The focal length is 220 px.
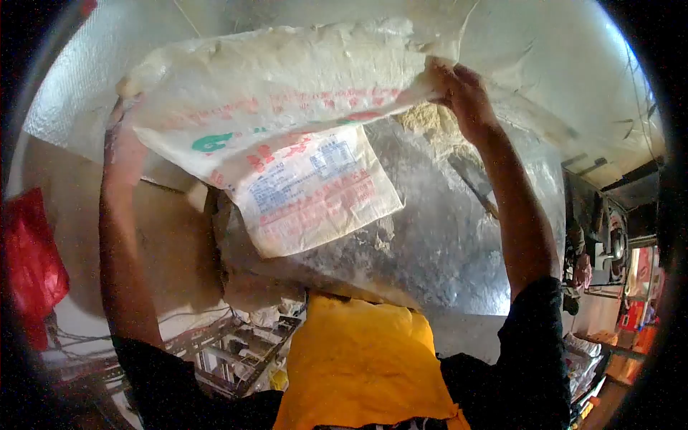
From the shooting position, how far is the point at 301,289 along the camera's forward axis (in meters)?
0.668

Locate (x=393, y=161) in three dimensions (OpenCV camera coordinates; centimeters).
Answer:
(17.7, -18.3, 68.2)

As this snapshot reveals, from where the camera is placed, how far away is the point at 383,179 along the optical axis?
0.651 meters

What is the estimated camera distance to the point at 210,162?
14.85 inches

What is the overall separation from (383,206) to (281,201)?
0.312 metres

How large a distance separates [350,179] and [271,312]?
0.817 meters

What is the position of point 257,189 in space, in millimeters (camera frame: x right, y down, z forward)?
(-254, -90, 655)

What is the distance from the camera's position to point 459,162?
2.158 ft

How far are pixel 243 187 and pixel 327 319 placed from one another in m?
0.434

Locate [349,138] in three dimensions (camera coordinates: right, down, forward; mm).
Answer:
(35, -251, 666)

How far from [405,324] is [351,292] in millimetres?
237

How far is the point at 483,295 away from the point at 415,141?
56.6 cm

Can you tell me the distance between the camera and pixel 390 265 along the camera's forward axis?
2.043ft

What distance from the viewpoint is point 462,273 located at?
596mm

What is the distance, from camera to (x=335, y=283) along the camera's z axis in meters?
0.630

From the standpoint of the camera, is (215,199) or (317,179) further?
(215,199)

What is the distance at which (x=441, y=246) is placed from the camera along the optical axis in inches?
24.40

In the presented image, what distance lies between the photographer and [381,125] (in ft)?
2.286

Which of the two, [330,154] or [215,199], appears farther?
[215,199]

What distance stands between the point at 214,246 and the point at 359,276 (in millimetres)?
644
